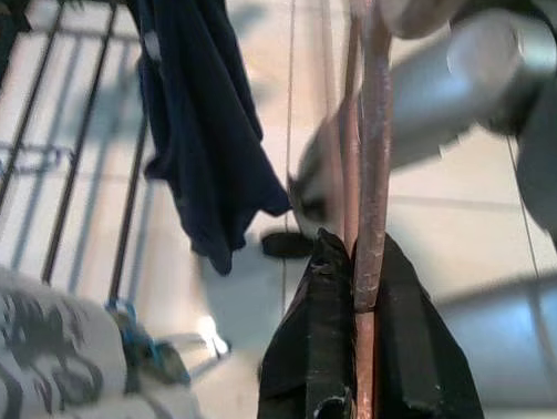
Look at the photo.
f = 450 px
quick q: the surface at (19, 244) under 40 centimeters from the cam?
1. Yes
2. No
2. No
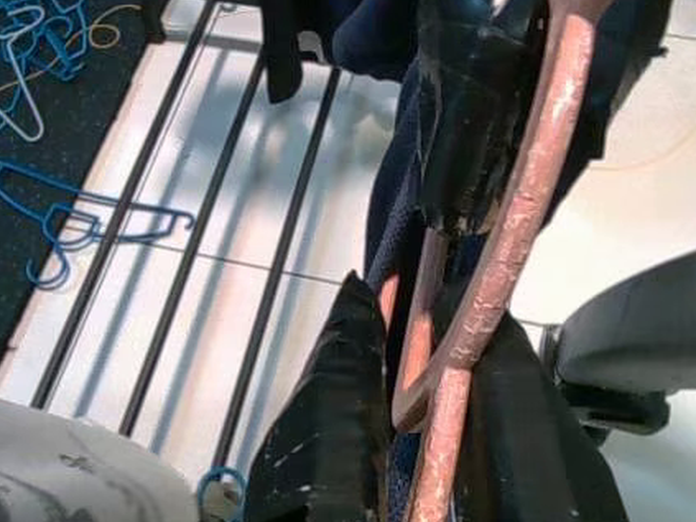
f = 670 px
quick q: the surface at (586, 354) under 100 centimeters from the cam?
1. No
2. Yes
2. Yes
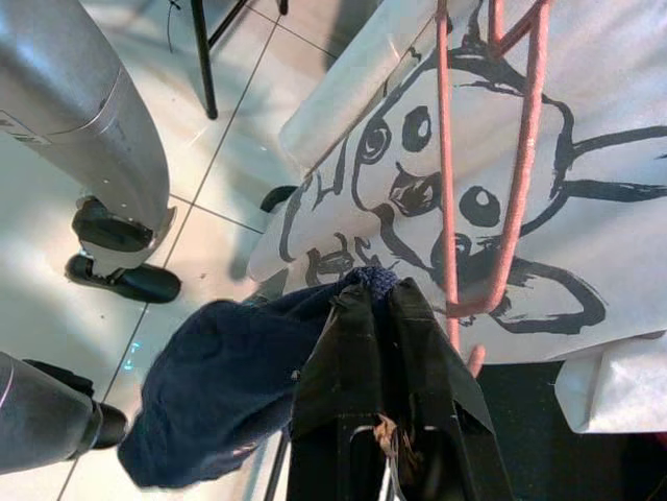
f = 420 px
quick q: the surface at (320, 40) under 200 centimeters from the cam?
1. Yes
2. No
1. Yes
